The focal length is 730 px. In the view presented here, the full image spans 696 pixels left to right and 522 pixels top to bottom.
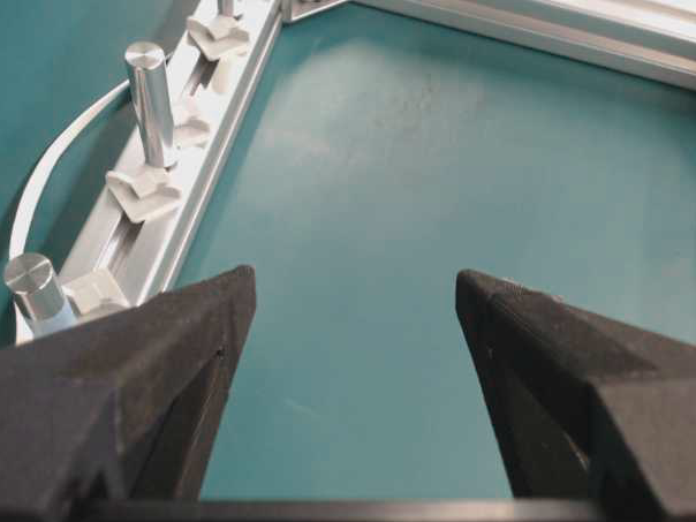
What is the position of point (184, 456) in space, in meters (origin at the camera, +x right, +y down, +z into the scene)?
(-0.028, 0.034, 0.126)

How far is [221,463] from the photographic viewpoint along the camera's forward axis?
24.8cm

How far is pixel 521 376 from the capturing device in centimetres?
12.7

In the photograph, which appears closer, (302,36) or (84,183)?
(84,183)

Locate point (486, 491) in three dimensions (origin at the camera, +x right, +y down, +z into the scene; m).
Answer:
(0.048, 0.080, 0.254)

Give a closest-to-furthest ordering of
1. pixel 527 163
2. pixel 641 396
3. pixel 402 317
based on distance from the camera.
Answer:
pixel 641 396 < pixel 402 317 < pixel 527 163

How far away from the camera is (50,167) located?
29.2 centimetres

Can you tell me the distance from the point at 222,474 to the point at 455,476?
0.080m

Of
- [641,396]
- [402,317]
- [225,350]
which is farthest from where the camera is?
[402,317]

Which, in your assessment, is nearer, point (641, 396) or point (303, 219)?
point (641, 396)

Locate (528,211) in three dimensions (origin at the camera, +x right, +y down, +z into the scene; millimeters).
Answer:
(77, -21, 316)

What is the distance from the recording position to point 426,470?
0.255 m

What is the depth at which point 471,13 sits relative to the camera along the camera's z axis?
0.358 m

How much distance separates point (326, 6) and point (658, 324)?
0.209 meters

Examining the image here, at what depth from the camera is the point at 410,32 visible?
362mm

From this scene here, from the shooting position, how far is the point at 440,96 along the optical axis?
1.125 ft

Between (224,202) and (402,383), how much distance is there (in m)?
0.103

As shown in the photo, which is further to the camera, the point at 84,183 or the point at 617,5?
the point at 617,5

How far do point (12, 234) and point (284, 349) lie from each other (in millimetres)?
109

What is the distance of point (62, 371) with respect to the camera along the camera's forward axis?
9.2 cm

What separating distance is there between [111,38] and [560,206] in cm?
21.7

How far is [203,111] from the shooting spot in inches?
11.13

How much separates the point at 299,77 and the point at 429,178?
7.8 cm
